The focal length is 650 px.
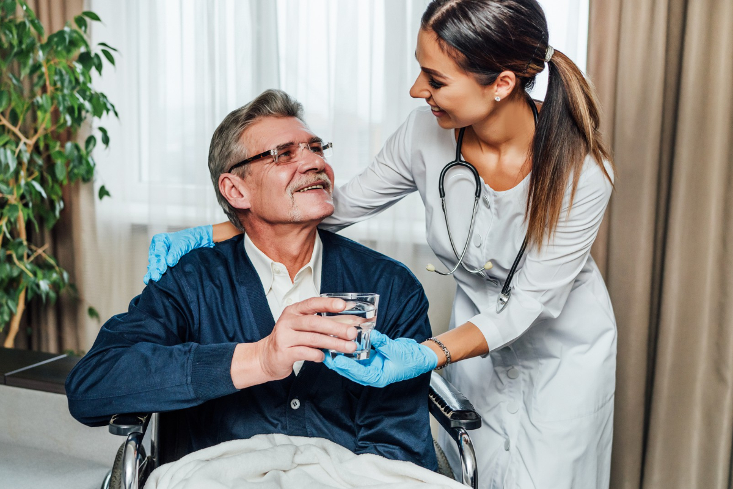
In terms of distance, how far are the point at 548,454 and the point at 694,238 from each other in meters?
0.93

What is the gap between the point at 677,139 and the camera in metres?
2.04

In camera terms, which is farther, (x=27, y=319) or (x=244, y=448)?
(x=27, y=319)

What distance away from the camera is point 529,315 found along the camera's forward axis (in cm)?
146

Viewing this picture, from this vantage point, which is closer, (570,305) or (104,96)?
(570,305)

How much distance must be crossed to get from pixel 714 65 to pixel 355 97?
1.23m

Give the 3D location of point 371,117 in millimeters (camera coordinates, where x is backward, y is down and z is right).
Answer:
(-2515, -490, 18)

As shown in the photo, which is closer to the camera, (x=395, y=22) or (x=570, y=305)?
(x=570, y=305)

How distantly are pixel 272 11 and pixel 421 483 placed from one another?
6.79 ft

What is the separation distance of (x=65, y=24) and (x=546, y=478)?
94.6 inches

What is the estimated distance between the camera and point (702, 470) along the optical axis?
212 centimetres

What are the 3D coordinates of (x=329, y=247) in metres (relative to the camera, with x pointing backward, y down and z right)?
(-1.61, 0.01, -0.09)

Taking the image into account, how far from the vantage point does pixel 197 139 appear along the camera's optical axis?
2831 mm

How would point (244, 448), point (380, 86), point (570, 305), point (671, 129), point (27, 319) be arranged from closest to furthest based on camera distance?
point (244, 448), point (570, 305), point (671, 129), point (380, 86), point (27, 319)

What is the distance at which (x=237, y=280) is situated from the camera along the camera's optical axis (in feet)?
4.86

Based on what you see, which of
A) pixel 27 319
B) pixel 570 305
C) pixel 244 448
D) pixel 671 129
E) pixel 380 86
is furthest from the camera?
pixel 27 319

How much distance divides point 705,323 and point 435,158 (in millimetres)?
1097

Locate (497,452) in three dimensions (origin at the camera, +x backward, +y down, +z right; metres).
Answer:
(-1.68, 0.54, 0.34)

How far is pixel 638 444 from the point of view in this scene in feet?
7.18

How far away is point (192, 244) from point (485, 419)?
888mm

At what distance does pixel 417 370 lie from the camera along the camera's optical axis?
4.36 ft

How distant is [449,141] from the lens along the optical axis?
165 cm

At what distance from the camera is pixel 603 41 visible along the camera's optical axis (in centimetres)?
211
